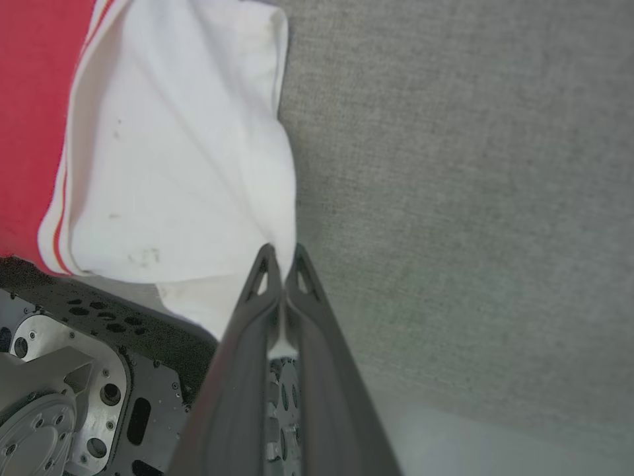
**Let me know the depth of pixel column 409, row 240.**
The camera is 4.9 inches from pixel column 409, row 240.

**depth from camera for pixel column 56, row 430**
About 12.1 inches from the camera.

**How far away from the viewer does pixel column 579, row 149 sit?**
Approximately 4.5 inches.

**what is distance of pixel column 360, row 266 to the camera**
Its depth is about 5.0 inches.

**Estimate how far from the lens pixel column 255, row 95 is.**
Depth: 4.6 inches.

